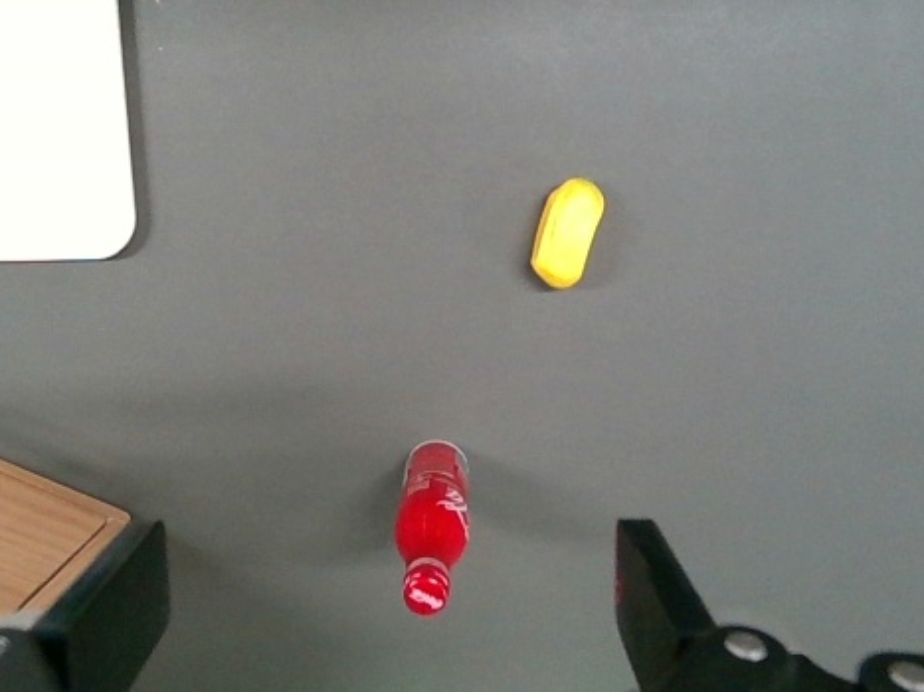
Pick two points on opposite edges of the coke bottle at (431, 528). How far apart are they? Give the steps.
Real size ≈ 5.0 cm
Opposite edges: (396, 528), (467, 528)
Size in pixels = 467 - 396 = 71 px
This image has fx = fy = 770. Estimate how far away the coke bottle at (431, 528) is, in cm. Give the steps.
Distance from the camera = focal length * real size / size in pixels = 770 * 5.0 / 71 = 54.2 cm
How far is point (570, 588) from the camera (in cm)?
66.1
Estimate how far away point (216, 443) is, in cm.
64.5
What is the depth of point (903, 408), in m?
0.631
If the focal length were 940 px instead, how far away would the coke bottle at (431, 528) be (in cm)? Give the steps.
Distance from the camera = focal length * real size / size in pixels = 940 * 5.0 / 71 = 66.2 cm
